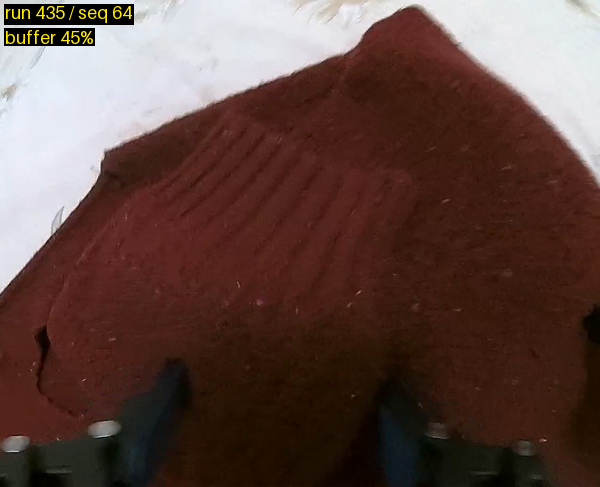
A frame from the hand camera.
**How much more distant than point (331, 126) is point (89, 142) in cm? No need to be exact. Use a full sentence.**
The front-to-back separation from point (331, 126) back to point (89, 142) is 5 centimeters.

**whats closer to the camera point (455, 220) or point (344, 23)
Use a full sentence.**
Of point (455, 220) and point (344, 23), the camera is closer to point (455, 220).

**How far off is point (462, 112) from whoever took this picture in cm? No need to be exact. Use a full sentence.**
Looking through the camera, point (462, 112) is about 14 centimeters away.

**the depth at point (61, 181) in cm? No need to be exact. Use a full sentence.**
Point (61, 181) appears at a camera distance of 19 centimeters.

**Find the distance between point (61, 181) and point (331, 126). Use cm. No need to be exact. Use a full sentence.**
Between point (61, 181) and point (331, 126), the distance is 20 centimeters.

